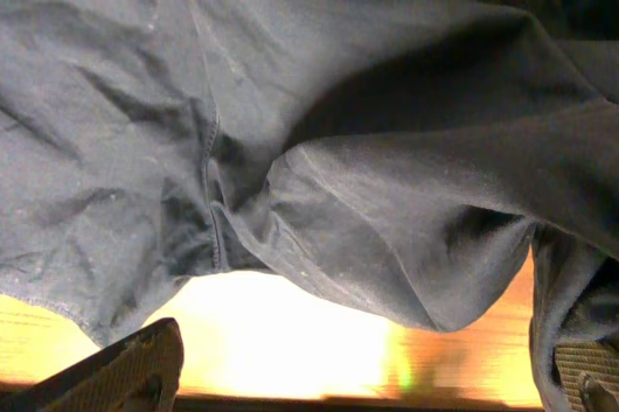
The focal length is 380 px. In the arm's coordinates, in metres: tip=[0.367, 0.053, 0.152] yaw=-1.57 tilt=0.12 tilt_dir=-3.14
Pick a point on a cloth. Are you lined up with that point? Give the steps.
Cloth: pixel (165, 93)
Going straight down, the gripper lands at: (367, 128)
Error right in the picture ≈ -0.120 m
Error up in the picture ≈ 0.020 m
Picture right, in the arm's axes = (cos(yaw), sin(yaw)) = (cos(-1.57), sin(-1.57)) = (0.001, -1.000)
Picture up, in the arm's axes = (-sin(yaw), cos(yaw)) = (1.000, 0.001)
Move = error right × picture right + error up × picture up = -0.120 × (0.001, -1.000) + 0.020 × (1.000, 0.001) = (0.020, 0.120) m
New position = tip + move = (0.367, 0.053) + (0.020, 0.120) = (0.387, 0.173) m
Distance to move = √(0.020² + 0.120²) = 0.122 m
Lined up (within 0.02 m)? 0.122 ≥ 0.02, so no
